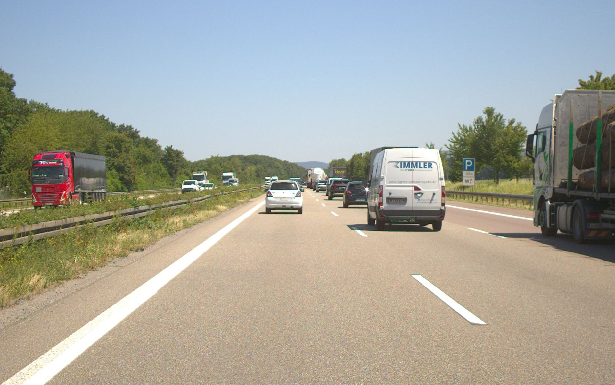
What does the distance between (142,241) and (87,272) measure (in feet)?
22.1

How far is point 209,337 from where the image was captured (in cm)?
1072

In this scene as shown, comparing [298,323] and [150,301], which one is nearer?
[298,323]

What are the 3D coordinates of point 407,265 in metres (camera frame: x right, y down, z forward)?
(1.86, 1.38, 19.87)

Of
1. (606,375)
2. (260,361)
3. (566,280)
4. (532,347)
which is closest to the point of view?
(606,375)

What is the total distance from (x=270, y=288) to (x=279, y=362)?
6.03m

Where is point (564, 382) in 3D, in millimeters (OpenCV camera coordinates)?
(1982, 1470, 8403)

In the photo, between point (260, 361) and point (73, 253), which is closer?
point (260, 361)

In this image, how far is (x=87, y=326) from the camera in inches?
446

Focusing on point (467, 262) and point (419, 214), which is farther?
point (419, 214)

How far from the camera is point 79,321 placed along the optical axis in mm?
11694

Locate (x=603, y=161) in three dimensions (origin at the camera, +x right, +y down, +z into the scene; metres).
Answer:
(7.21, -0.64, 26.54)

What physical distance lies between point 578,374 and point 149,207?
23105 millimetres

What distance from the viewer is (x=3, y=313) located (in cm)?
1276

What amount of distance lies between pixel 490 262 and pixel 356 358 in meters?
11.5

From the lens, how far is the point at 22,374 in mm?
8596

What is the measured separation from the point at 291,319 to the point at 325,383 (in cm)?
385

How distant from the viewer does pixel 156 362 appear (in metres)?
9.29

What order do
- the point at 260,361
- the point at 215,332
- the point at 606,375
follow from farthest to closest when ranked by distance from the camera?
the point at 215,332 > the point at 260,361 > the point at 606,375

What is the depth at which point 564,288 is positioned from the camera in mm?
15901

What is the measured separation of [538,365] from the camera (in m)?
9.21

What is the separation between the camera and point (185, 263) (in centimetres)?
1985

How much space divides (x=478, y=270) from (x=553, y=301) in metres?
4.52
